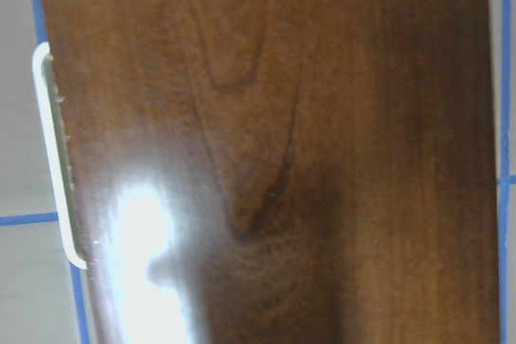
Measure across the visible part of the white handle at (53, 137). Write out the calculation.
True size ≈ 17.7 cm
Edge pixels: (38, 45), (76, 266)
Size in pixels = √((76 - 38)² + (266 - 45)²) = 224 px
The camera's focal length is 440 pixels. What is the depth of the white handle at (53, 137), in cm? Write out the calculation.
Distance from the camera = focal length · true size / size in pixels = 440 · 17.7 / 224 = 34.8 cm
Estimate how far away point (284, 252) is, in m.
0.28
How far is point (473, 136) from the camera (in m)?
0.27
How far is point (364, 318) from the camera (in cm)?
28.3
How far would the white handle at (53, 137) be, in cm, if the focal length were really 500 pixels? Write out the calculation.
Distance from the camera = focal length · true size / size in pixels = 500 · 17.7 / 224 = 39.5 cm
